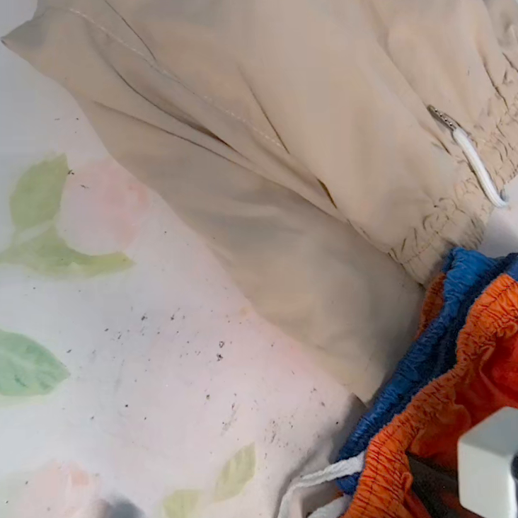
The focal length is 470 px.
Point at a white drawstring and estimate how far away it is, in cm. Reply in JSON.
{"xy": [456, 130], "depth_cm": 28.3}
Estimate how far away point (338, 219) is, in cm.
27.6
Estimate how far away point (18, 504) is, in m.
0.20
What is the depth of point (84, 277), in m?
0.22
